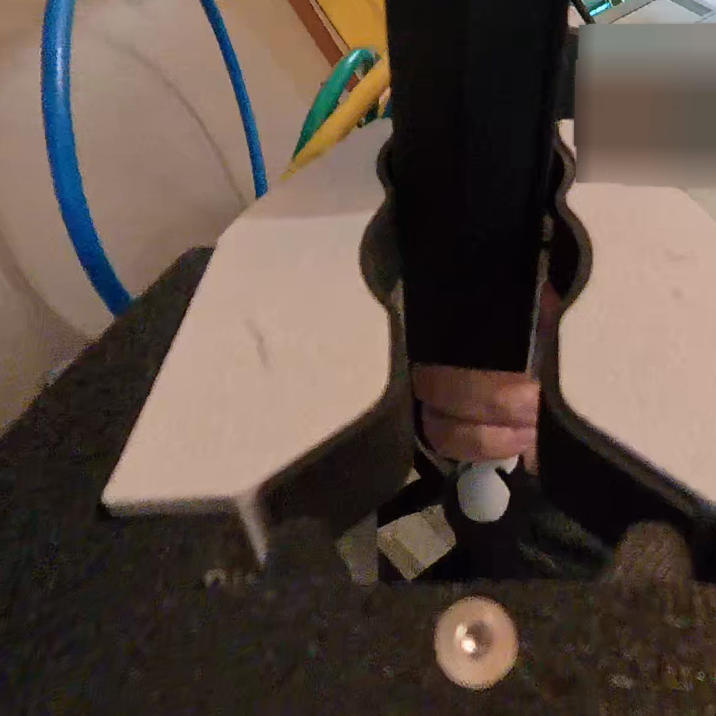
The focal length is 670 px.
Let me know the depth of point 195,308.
0.09 meters.

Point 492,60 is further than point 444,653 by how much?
0.03 meters.

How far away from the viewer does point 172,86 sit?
0.32 meters.

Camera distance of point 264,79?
0.45 meters.

